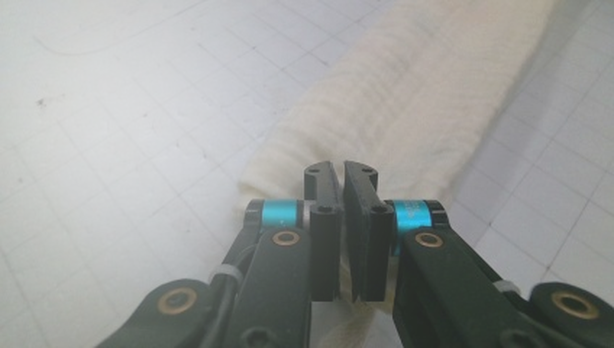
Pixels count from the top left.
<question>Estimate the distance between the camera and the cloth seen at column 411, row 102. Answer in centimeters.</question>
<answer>14.6</answer>
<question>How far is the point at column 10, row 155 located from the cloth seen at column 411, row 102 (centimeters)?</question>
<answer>17.9</answer>
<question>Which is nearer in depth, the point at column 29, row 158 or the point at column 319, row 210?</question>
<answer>point at column 319, row 210</answer>
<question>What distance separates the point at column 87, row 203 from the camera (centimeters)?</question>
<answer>12.4</answer>
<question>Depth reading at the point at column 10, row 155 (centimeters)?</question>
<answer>13.5</answer>
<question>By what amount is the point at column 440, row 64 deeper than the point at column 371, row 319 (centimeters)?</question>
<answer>5.8</answer>
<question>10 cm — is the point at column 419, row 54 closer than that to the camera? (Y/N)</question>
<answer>N.</answer>
